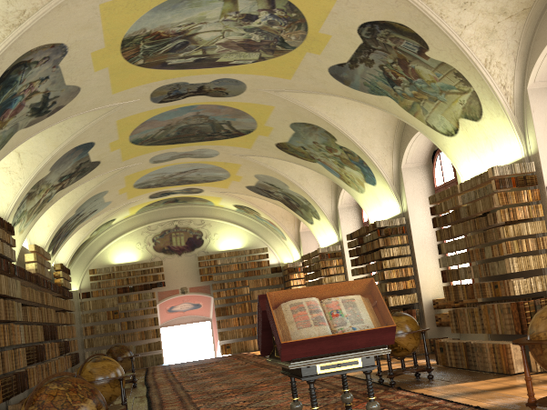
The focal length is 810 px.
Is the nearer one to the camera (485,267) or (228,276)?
(485,267)

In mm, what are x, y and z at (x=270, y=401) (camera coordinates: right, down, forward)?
(-48, 3847, 15852)

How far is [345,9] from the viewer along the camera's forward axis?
49.4ft

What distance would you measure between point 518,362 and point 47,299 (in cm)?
1698

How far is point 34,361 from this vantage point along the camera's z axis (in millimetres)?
21883

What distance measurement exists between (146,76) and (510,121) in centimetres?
814

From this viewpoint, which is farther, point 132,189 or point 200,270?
point 200,270

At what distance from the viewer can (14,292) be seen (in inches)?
780

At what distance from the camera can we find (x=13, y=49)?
43.9 ft

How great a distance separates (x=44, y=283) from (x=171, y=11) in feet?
45.6

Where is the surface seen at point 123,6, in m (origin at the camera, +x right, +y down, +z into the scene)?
(-2.59, -3.44, 14.07)

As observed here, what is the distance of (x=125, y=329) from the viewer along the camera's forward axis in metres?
37.6

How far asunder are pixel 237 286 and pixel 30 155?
1933 centimetres

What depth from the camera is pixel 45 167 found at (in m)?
21.2

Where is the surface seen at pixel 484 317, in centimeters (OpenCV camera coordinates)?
(425, 227, 1608)

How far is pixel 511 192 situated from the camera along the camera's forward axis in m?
14.8

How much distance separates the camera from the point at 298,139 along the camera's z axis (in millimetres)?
24563

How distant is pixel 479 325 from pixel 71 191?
53.4ft

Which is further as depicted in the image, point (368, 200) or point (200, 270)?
point (200, 270)

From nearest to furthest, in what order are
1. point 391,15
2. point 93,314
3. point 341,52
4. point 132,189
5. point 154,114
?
point 391,15 → point 341,52 → point 154,114 → point 132,189 → point 93,314

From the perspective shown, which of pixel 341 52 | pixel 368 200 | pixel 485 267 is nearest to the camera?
pixel 485 267

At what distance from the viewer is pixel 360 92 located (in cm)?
1900

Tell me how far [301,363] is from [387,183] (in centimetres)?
1511
